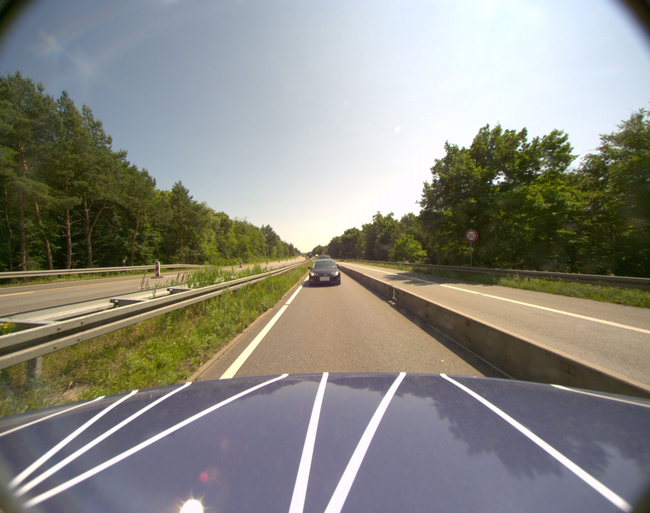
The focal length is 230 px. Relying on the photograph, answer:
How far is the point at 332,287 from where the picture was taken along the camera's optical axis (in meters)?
12.4

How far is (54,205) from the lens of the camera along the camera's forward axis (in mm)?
16582

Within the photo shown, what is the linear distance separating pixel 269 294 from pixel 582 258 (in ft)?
75.7

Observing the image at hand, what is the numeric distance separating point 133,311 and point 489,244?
58.0 ft

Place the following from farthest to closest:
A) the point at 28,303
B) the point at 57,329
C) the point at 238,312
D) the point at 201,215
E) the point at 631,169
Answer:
the point at 201,215
the point at 631,169
the point at 28,303
the point at 238,312
the point at 57,329

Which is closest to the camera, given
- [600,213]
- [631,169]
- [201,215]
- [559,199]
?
[559,199]

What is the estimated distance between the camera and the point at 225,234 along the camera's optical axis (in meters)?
64.1

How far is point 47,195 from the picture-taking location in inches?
638

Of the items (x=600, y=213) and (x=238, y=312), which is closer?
(x=238, y=312)

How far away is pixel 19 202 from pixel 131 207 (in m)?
8.77

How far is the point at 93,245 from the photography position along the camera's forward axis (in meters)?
22.3

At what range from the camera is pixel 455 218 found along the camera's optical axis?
16618 millimetres

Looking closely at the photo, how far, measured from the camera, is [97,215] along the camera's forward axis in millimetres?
22105

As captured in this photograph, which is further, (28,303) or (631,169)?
(631,169)

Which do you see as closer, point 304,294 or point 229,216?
point 304,294

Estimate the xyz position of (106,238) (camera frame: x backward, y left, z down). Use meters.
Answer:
(-26.78, 25.83, -2.37)

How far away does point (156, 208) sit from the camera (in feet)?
84.3

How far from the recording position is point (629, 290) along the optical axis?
6721 millimetres

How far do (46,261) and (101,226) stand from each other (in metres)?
4.95

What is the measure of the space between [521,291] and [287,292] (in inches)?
397

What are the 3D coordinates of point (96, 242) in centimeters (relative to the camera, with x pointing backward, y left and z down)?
(-2394, 2406, -173)

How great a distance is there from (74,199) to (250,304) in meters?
22.2

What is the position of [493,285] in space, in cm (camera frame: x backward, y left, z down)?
(-1140, -836, 131)
